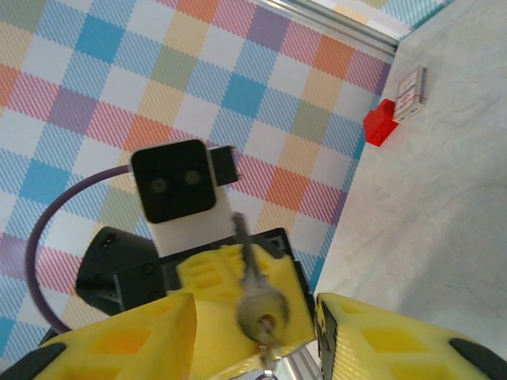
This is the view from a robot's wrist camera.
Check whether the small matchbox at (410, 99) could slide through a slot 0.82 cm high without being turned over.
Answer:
No.
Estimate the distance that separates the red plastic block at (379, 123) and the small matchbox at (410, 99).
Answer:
Around 7.3 cm.
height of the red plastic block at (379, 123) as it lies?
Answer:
Around 3.3 cm.
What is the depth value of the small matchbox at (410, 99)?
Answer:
Around 53.6 cm.
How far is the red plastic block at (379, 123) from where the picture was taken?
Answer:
Around 59.5 cm.
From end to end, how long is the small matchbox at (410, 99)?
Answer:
Around 8.9 cm.
